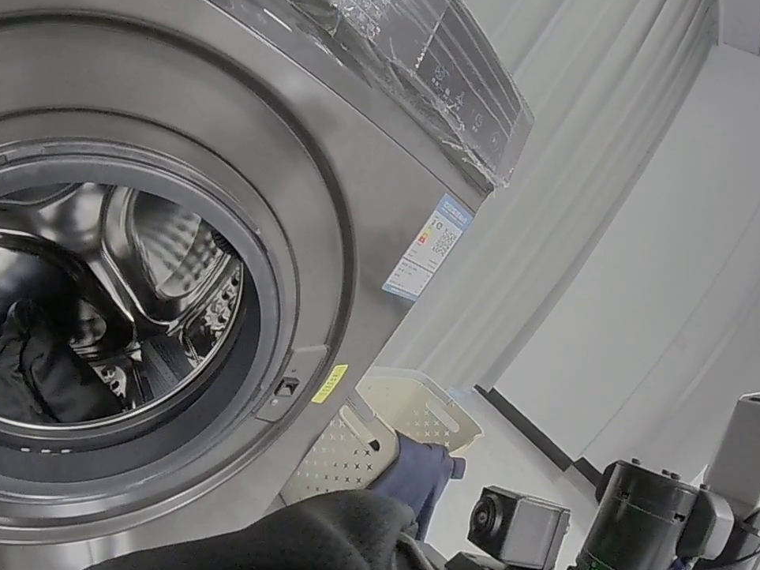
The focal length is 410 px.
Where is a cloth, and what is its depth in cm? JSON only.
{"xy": [421, 472], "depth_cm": 69.2}
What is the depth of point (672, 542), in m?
0.145
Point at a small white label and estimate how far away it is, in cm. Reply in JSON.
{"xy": [447, 224], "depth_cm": 39.9}
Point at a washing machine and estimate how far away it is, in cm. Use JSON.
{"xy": [69, 30], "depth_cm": 14.8}
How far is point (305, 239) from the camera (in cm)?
32.1
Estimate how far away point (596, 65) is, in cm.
123.6
